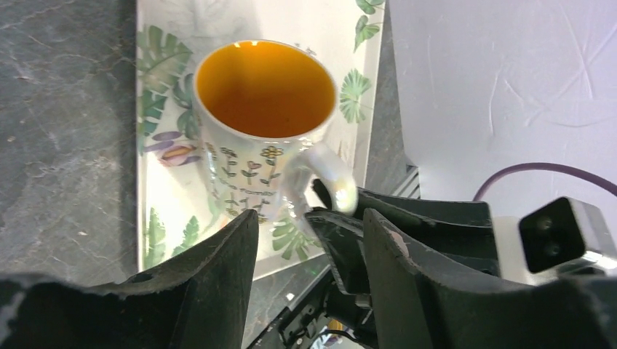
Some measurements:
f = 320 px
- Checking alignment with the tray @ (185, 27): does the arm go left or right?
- Should be left.
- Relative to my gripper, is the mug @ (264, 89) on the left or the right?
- Left, that's it.
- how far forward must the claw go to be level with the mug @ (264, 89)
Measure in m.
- Around 0.108m forward.
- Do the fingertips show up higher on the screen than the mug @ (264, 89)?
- No.
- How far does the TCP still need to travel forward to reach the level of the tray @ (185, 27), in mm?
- 166mm more.
